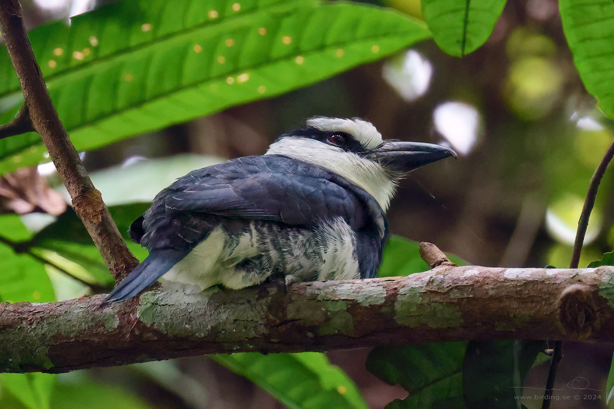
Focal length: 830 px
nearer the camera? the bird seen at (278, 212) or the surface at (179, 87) The bird seen at (278, 212).
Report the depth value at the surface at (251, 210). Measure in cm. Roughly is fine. The camera is 41 centimeters from the surface at (251, 210).
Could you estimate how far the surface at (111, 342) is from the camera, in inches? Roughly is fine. About 16 inches from the camera.
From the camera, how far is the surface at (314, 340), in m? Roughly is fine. Its depth is about 0.38 meters.
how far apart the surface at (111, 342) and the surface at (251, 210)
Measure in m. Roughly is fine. About 0.09 meters.
